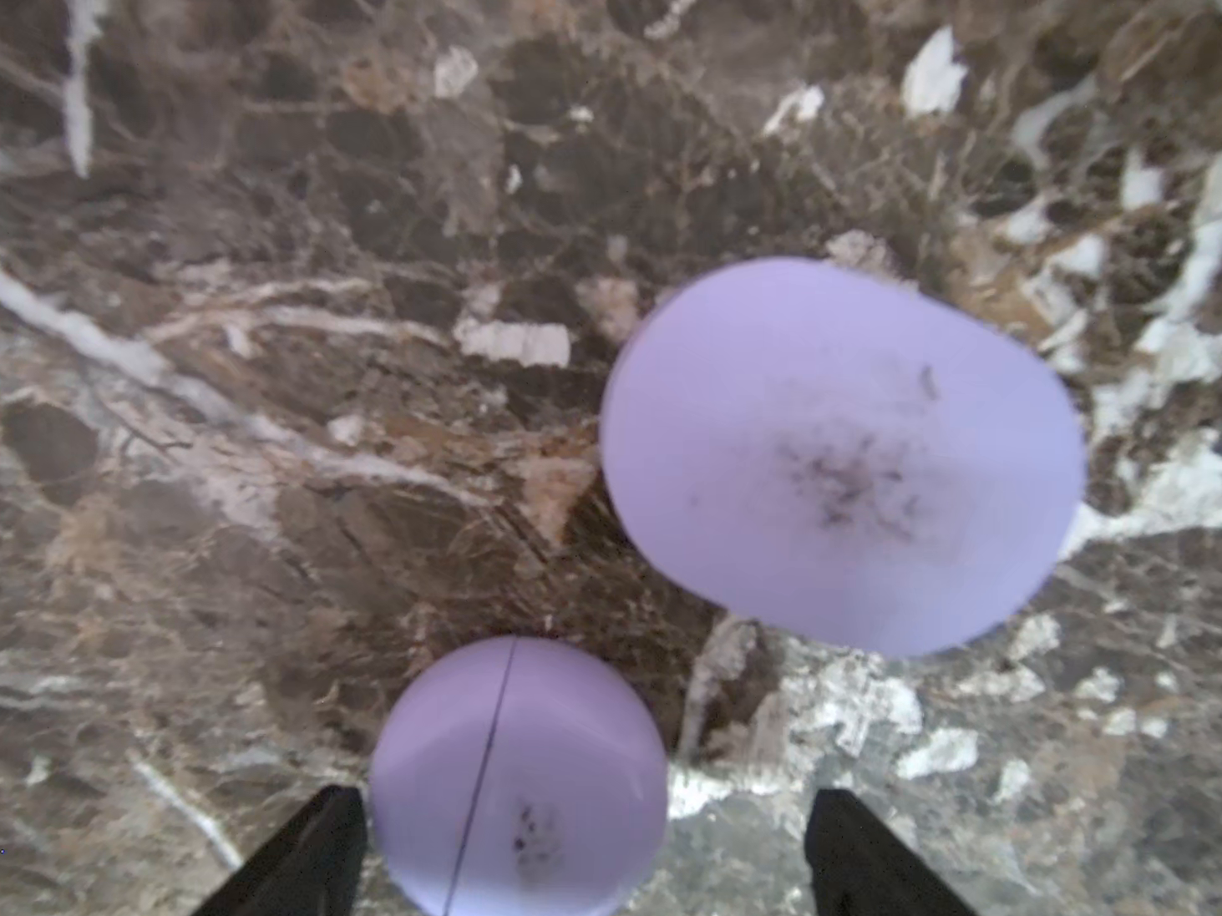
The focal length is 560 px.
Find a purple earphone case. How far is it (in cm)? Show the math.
Position in the image: (520, 791)
Edge pixels: (368, 788), (667, 788)
Span in the image = 667 − 368 = 299 px
Actual span ≈ 4.8 cm
Distance from the camera = focal length × actual span ÷ span in the image = 560 × 4.8 ÷ 299 = 9.0 cm
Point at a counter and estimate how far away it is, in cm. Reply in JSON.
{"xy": [149, 436], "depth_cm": 9.3}
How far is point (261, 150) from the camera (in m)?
0.082
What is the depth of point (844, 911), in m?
0.086
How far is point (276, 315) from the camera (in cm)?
8.8
